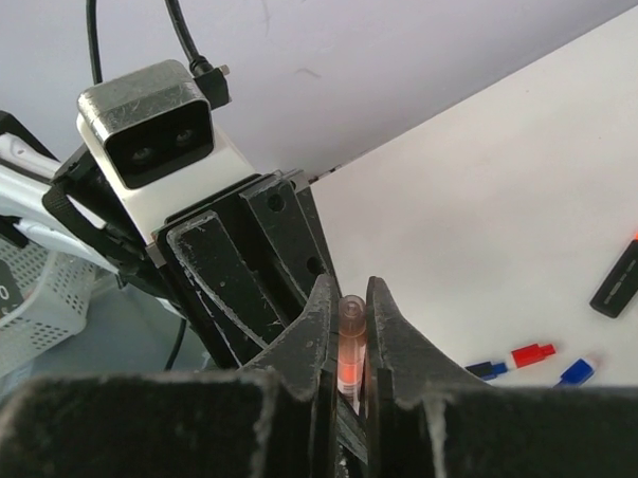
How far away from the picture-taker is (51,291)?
659 mm

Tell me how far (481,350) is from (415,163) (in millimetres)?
280

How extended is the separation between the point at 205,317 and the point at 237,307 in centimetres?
2.8

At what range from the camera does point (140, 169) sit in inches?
7.49

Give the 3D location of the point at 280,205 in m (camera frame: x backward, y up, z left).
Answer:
(-0.202, 0.015, 0.016)

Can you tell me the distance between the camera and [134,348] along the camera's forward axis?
645 millimetres

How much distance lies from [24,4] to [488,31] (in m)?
0.575

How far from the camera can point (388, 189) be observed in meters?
0.590

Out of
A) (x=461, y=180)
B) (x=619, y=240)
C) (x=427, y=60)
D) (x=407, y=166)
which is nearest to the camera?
(x=619, y=240)

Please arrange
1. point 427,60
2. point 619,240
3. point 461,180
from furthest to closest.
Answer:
point 427,60
point 461,180
point 619,240

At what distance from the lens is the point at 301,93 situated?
0.651 m

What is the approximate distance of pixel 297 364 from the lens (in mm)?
81

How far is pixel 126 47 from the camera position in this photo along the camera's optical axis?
57.4 centimetres

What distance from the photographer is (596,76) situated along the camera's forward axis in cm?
53.0

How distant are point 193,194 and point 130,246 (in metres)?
0.135

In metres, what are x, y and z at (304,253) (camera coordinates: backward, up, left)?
(-0.200, -0.006, 0.006)

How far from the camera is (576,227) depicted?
426 mm

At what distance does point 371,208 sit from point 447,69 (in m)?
0.256

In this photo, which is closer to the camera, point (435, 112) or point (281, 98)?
point (281, 98)

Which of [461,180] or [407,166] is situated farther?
[407,166]

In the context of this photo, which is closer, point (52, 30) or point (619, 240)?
point (619, 240)

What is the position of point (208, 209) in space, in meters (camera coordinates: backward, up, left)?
(-0.198, 0.012, 0.046)

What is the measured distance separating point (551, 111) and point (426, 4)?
21.9cm
